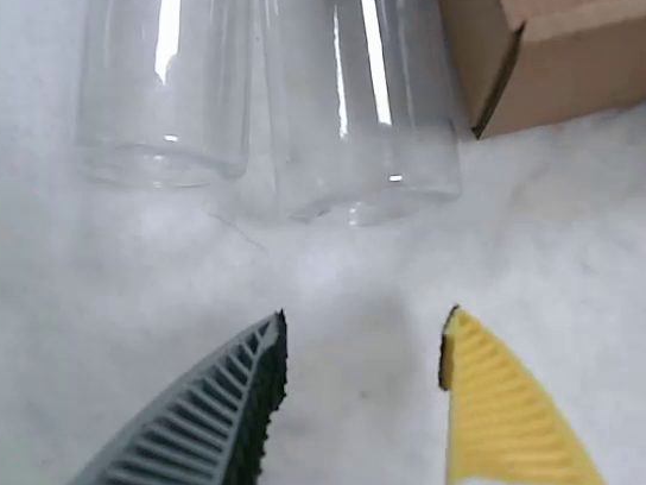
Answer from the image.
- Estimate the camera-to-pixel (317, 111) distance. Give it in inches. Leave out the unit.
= 6.4
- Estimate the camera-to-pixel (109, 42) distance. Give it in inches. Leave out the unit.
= 7.0
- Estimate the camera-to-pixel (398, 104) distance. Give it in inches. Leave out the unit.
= 6.5
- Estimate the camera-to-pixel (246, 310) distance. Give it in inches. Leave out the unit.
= 7.1
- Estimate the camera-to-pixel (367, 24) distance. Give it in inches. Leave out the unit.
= 6.6
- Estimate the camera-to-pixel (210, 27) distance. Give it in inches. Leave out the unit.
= 6.7
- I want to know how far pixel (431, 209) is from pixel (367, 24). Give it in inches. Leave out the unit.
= 2.4
